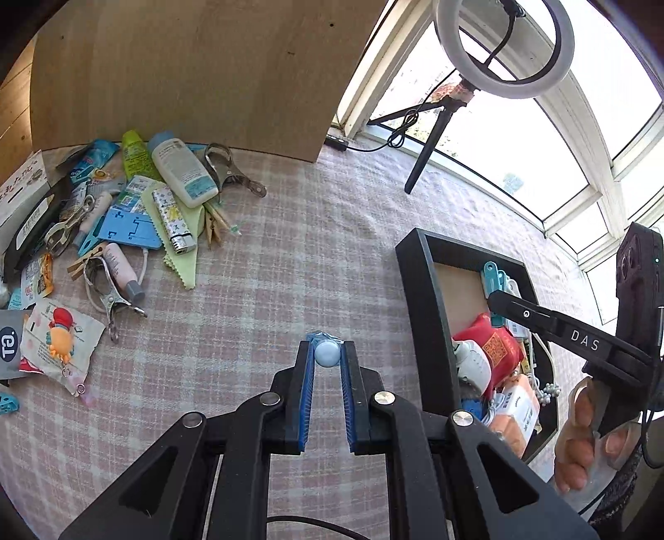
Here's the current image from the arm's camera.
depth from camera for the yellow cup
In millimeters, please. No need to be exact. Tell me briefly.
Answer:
I don't see any yellow cup in this image.
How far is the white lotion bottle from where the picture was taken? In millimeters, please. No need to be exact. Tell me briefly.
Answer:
In this image, the depth of the white lotion bottle is roughly 222 mm.
